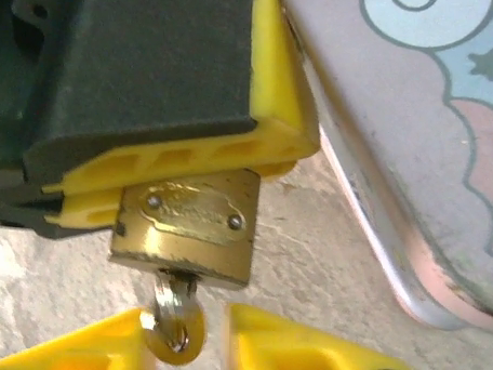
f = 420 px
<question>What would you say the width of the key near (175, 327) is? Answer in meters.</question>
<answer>0.013 m</answer>
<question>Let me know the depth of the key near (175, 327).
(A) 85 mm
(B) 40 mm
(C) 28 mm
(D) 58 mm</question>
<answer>A</answer>
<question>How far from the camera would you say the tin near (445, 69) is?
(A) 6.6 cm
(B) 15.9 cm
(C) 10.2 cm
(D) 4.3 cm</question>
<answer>A</answer>
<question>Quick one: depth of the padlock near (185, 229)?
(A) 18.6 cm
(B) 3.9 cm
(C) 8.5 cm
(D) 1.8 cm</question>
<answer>C</answer>
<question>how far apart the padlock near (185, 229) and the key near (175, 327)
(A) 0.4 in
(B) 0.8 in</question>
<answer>B</answer>
